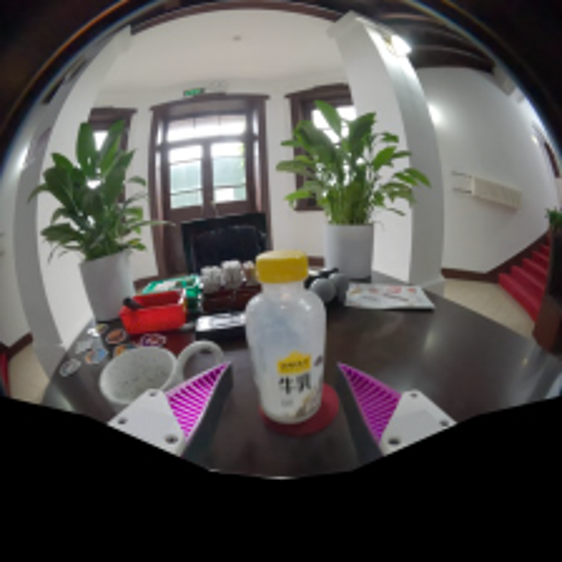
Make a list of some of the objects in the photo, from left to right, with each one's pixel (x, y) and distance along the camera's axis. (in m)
1. round sticker: [99, 329]; 0.368 m
2. round sticker: [116, 334]; 0.360 m
3. white speckled mug: [134, 372]; 0.191 m
4. round sticker: [151, 339]; 0.350 m
5. red box: [161, 312]; 0.368 m
6. black chair: [206, 242]; 0.928 m
7. smartphone: [212, 327]; 0.357 m
8. brown tray: [227, 299]; 0.452 m
9. plastic milk bottle: [284, 324]; 0.155 m
10. gray round object: [324, 289]; 0.431 m
11. red round coaster: [329, 400]; 0.216 m
12. gray round object: [342, 284]; 0.458 m

